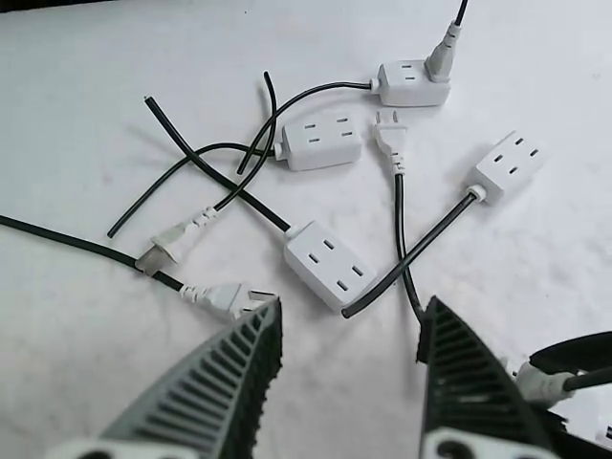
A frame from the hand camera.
> Which way, right or left, is the correct direction to pan the camera to centre the grey plug at <442, 54>?
Right.
> If tape were laid horizontally from the left edge of the picture, which would it reach using less tape, the worktop at <76, 115> or the long socket at <319, 141>?
The worktop.
> If the long socket at <319, 141> and the grey plug at <442, 54> were packed in a box in reverse order from how the photo shows them, which side would the long socket at <319, 141> be on, right or left?
Right.
> If this photo were flipped top-to-bottom, on which side would the end socket at <507, 165> appear, right or left?
Right.
> If every pixel's x is replaced by the image width minus x, which side of the end socket at <507, 165> does the worktop at <76, 115> land on, right or left?
Right.
